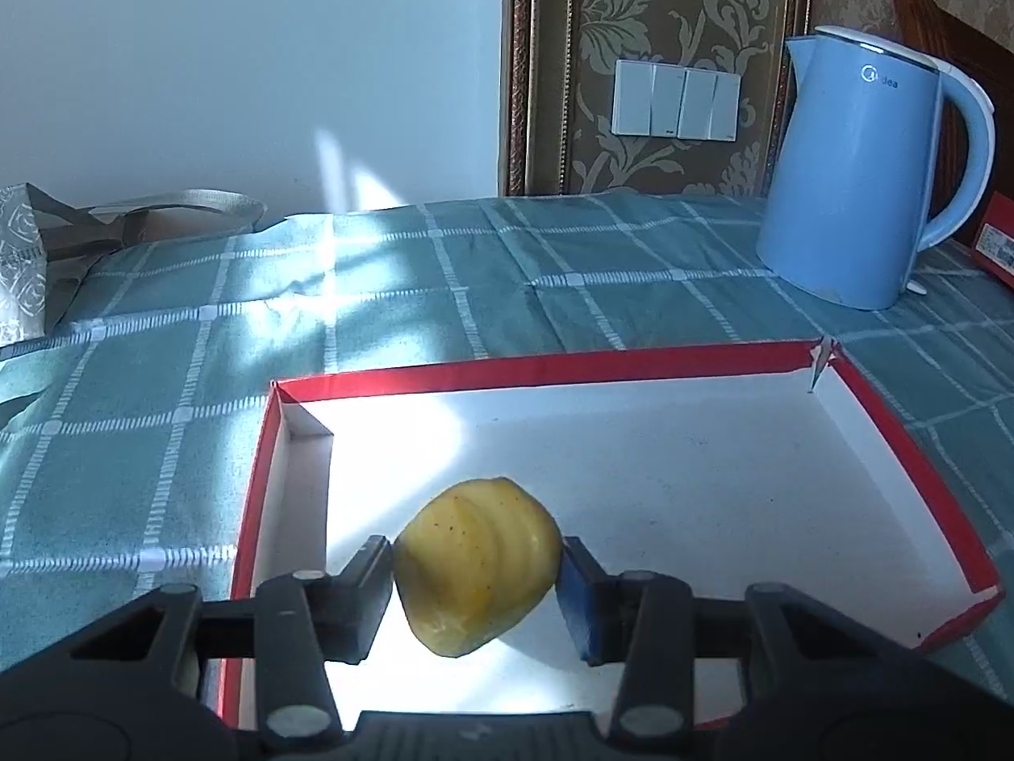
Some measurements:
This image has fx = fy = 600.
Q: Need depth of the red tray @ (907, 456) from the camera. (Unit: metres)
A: 0.251 m or so.
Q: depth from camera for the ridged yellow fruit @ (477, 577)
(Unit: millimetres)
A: It's about 133 mm away.
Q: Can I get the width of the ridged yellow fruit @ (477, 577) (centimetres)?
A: My estimate is 4.4 cm.
